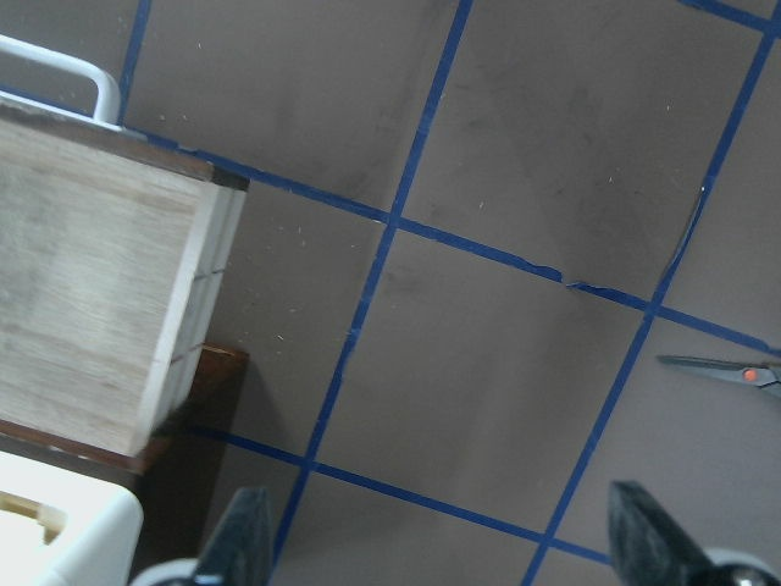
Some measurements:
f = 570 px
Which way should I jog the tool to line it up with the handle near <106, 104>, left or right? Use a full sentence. Measured against the claw, the handle near <106, 104> lies left.
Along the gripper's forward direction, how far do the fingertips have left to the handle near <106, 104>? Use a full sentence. Along the tool axis, the handle near <106, 104> sits beyond the tool tip by 178 millimeters.
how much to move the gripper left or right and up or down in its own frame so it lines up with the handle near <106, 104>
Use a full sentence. To center the handle near <106, 104> on the tool axis, the gripper moves 177 millimeters to the left and 149 millimeters up.
